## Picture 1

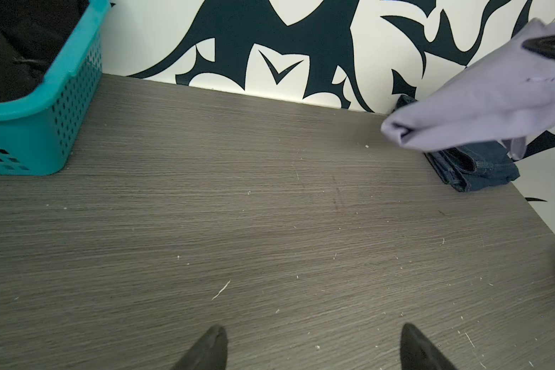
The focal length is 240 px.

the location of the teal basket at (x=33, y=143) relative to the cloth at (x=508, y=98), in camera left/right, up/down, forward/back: 0.469 m left, 0.061 m down and 0.058 m back
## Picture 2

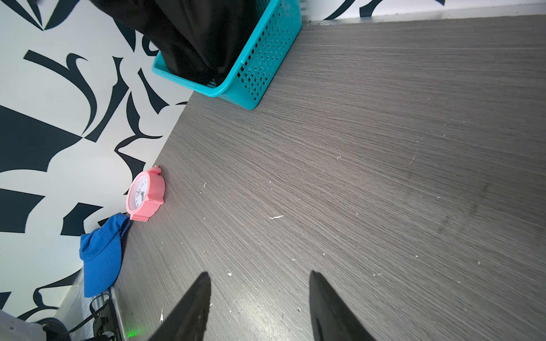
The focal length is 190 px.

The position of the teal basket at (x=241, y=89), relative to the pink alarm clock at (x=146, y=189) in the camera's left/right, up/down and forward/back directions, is 0.236 m right, 0.173 m up and 0.123 m back.
